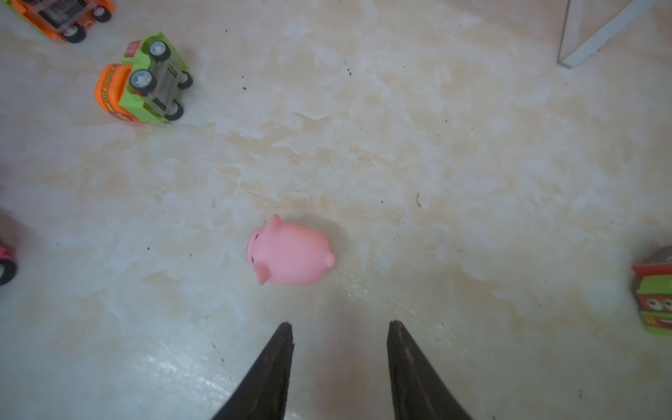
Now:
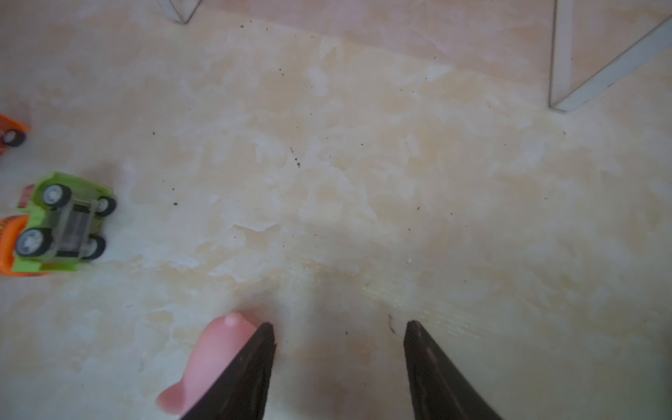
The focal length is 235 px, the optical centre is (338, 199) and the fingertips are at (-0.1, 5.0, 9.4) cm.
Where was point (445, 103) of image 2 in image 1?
[474, 45]
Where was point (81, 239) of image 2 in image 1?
[168, 98]
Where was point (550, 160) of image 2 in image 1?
[553, 101]
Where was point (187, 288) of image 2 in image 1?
[253, 153]
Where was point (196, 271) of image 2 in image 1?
[261, 141]
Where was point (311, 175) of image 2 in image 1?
[360, 83]
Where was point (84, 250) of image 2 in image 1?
[169, 109]
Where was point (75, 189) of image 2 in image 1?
[172, 51]
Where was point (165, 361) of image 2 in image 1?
[233, 203]
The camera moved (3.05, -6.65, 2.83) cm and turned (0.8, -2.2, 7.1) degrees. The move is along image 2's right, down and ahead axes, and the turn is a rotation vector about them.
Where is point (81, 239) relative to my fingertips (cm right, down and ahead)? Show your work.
Match in image 1: (168, 98)
Lens distortion: small, but non-square pixels can throw off triangulation
Depth ≈ 12.6 cm
Right of the camera = (x - centre x) * depth / focal length = (81 - 338) * 12.6 / 235 = -13.8 cm
Down from the camera = (y - centre y) * depth / focal length = (239 - 199) * 12.6 / 235 = 2.1 cm
Offset = (right, down, depth) - fingertips = (-13.8, 2.1, 12.6) - (-0.1, 5.0, 9.4) = (-13.7, -2.9, 3.2) cm
Between the fingers? no
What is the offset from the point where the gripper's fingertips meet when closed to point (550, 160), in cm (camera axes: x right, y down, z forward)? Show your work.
Match in image 1: (553, 101)
Lens distortion: small
With the camera's turn undone = (553, 101) rotated by (-0.8, 2.2, -7.1) degrees = (554, 74)
Shift in y = 74 - 160 = -86 px
Pixels from centre = 74 - 199 = -125 px
Depth = (focal length * move down - pixels from centre * move ahead) / shift = (235 * (-6.65) - (-125) * 2.83) / (-86) = (-1562.75 - (-353.75)) / (-86) = -1209 / (-86) = 14.1 cm
Right of the camera = (x - centre x) * depth / focal length = (550 - 338) * 14.1 / 235 = 12.7 cm
Down from the camera = (y - centre y) * depth / focal length = (160 - 199) * 14.1 / 235 = -2.3 cm
Offset = (right, down, depth) - fingertips = (12.7, -2.3, 14.1) - (-0.1, 5.0, 9.4) = (12.8, -7.3, 4.7) cm
Between the fingers? no
